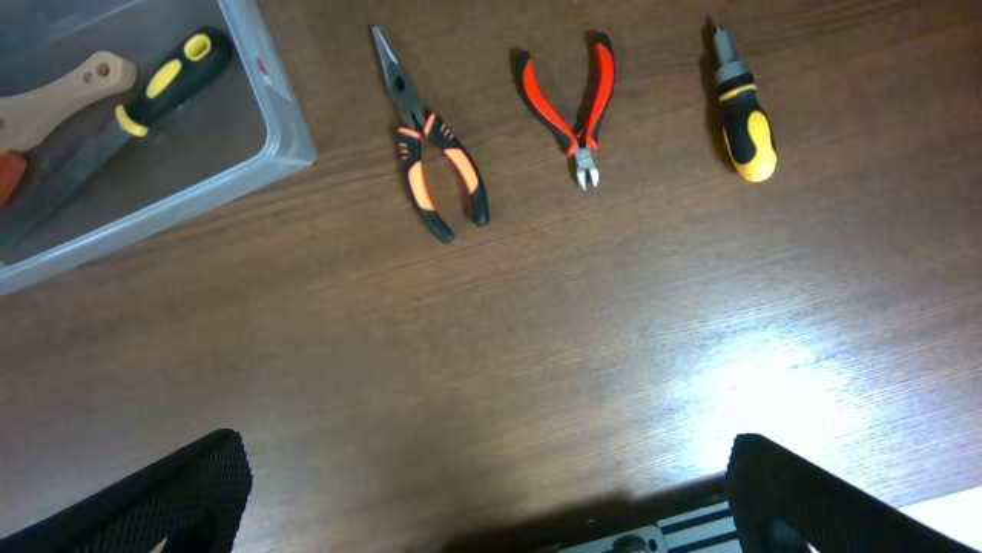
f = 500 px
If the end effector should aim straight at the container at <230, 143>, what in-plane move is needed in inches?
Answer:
8.0 in left, then 0.2 in up
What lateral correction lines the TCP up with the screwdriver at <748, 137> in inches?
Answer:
7.3 in right
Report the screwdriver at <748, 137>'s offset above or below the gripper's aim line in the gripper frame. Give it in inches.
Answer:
0.5 in up
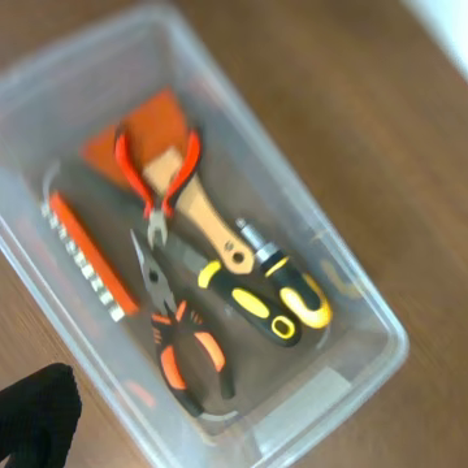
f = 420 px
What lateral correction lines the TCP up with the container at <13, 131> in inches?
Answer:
9.5 in left
